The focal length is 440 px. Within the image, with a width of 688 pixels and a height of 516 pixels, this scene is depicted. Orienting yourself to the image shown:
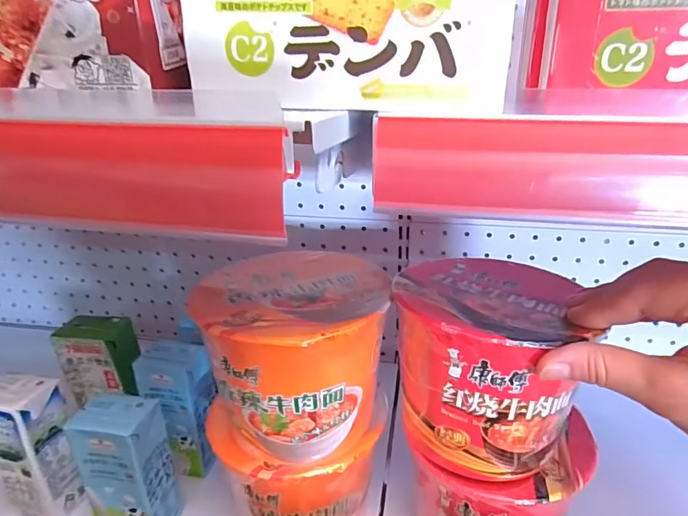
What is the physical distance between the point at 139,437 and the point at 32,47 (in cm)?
24.7

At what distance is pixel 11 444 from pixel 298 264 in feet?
0.834

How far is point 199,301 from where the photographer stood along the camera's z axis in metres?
0.276

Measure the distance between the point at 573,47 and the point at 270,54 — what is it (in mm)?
132

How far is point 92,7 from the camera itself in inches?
7.51

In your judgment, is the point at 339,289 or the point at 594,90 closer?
the point at 594,90

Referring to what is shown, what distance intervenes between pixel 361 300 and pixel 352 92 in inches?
5.04

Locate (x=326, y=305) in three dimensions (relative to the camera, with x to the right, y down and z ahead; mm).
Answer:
(-10, 30, 275)

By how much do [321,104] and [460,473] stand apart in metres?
0.232

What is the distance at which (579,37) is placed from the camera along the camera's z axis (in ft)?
0.583

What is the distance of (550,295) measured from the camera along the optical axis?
277 mm

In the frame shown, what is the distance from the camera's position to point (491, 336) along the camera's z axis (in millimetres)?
220

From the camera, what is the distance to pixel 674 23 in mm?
168

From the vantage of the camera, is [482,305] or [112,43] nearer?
[112,43]

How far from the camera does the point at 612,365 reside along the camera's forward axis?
0.202 metres

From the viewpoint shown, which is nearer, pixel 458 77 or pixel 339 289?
pixel 458 77

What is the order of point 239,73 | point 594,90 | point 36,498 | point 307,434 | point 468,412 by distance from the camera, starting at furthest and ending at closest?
point 36,498 > point 307,434 > point 468,412 > point 239,73 > point 594,90

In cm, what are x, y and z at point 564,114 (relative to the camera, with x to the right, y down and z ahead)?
(9.9, -6.4, 19.0)

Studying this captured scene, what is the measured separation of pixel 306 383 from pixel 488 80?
0.186 metres

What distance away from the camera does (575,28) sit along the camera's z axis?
0.177 m

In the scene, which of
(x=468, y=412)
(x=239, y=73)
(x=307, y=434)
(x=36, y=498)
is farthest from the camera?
(x=36, y=498)

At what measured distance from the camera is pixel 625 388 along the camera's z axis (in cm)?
19.7

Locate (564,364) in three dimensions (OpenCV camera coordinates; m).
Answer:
(0.110, 0.053, 0.211)
